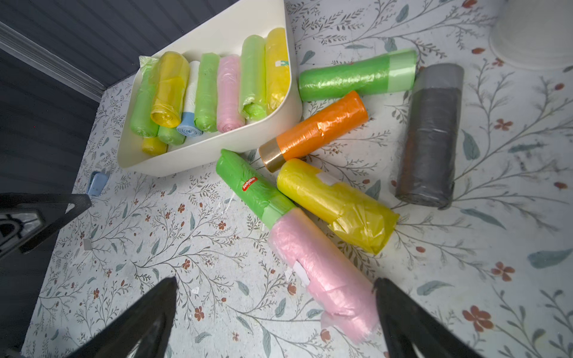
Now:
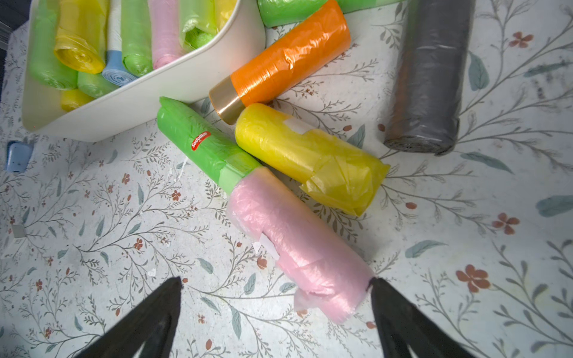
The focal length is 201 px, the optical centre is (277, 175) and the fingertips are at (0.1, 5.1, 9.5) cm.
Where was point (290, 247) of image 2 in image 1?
[319, 274]
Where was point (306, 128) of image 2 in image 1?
[333, 181]
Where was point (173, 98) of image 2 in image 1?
[230, 150]
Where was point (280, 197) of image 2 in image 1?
[312, 233]
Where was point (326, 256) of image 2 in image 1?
[348, 283]
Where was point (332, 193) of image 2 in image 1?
[353, 233]
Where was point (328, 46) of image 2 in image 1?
[350, 122]
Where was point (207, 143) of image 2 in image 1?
[255, 186]
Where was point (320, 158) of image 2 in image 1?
[344, 205]
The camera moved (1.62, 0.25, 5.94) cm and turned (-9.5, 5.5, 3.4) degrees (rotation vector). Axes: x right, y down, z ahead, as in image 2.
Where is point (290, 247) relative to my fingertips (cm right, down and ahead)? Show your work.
Match in image 1: (319, 274)
Lens distortion: small, but non-square pixels can throw off triangulation
Depth by eye ≈ 16.3 cm
Right of the camera ≈ 1.0 cm
Down from the camera ≈ 5.5 cm
From the fingertips = (right, down, depth) - fingertips = (1.0, 5.5, 16.3) - (0.1, 5.1, 9.5) = (0.9, 0.4, 6.8) cm
If I closed now, would that point be between the fingertips? no
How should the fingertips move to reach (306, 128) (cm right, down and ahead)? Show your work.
Match in image 1: (333, 181)
Lens distortion: small, but non-square pixels can throw off triangulation
Depth by eye ≈ 17.7 cm
Right of the camera ≈ 2.5 cm
Down from the camera ≈ -3.9 cm
From the fingertips = (right, down, depth) - fingertips = (2.5, -3.9, 17.7) - (0.1, 5.1, 9.5) = (2.4, -9.0, 8.2) cm
If I closed now, would that point be between the fingertips? no
